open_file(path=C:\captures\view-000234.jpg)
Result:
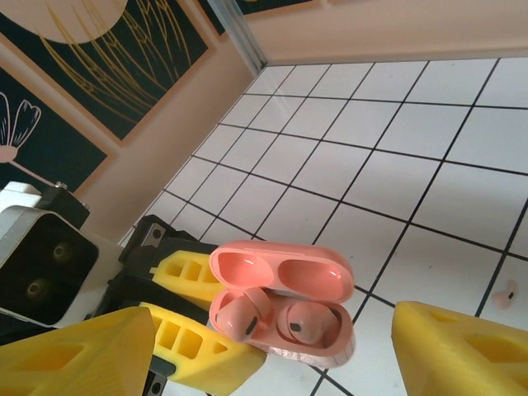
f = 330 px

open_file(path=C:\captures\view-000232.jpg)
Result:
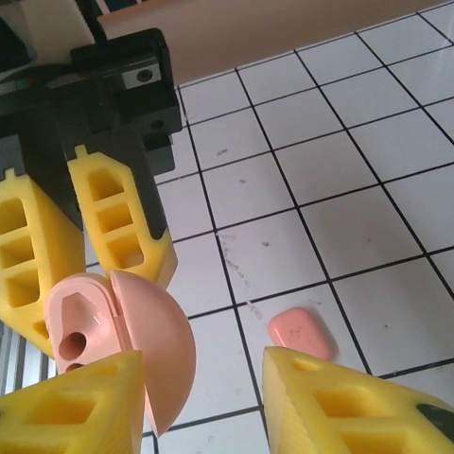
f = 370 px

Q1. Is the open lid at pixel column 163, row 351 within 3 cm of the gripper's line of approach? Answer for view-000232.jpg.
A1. Yes.

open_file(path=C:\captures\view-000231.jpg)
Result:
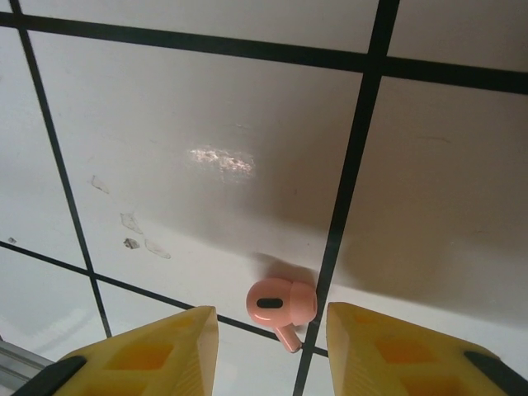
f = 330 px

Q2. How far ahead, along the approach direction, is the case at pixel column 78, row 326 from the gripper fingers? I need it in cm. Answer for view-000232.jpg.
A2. 1.9 cm.

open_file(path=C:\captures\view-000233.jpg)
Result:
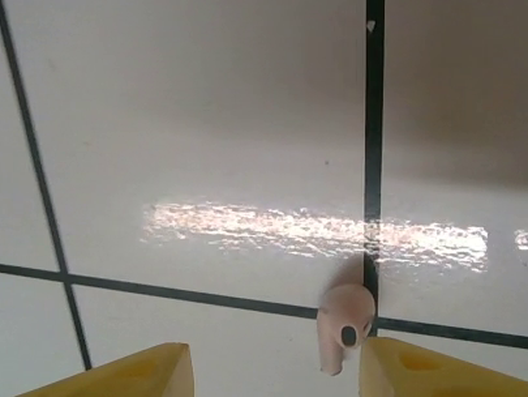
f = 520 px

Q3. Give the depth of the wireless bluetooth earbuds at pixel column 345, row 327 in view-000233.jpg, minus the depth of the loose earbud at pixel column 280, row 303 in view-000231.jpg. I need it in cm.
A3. 2.4 cm.

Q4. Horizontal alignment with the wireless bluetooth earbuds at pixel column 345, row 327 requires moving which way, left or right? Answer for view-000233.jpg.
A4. Right.

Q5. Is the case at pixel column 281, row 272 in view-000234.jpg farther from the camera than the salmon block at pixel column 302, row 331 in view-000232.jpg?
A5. No.

